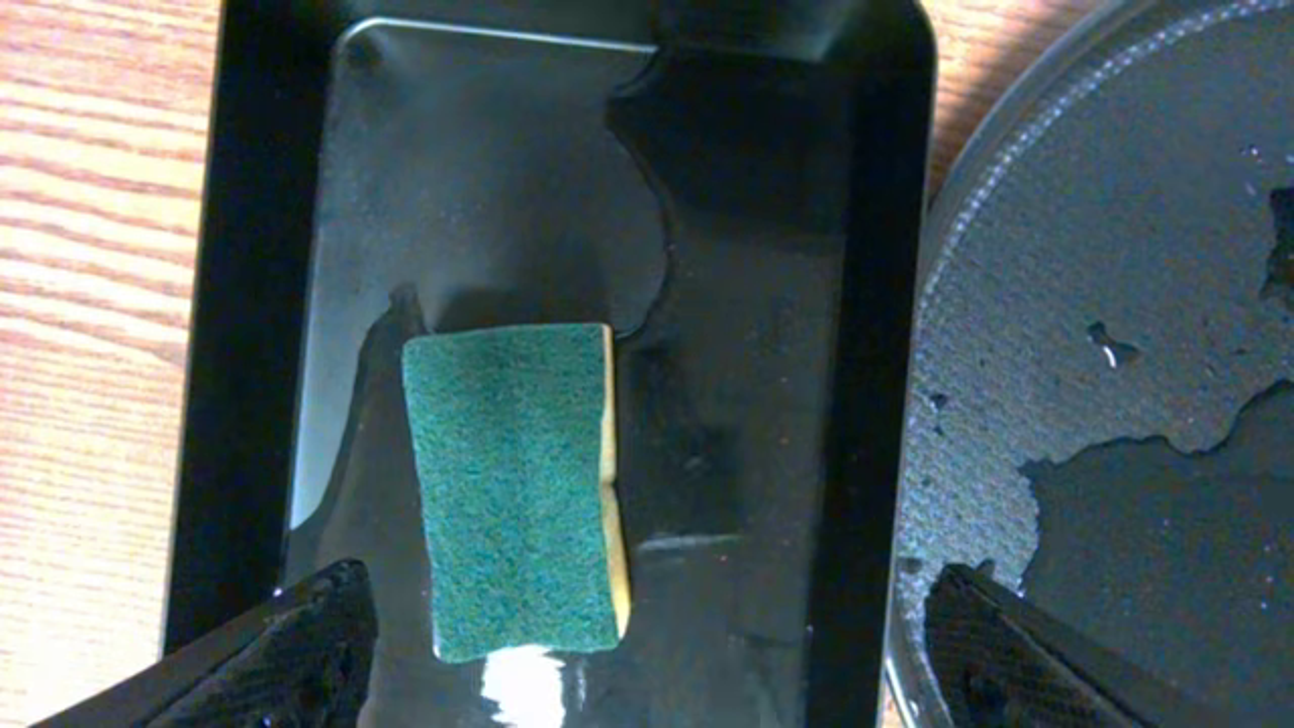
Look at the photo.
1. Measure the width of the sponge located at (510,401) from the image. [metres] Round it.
roughly 0.05 metres
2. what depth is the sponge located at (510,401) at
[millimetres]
Its depth is about 177 millimetres.
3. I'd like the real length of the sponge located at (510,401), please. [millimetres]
Around 85 millimetres long.
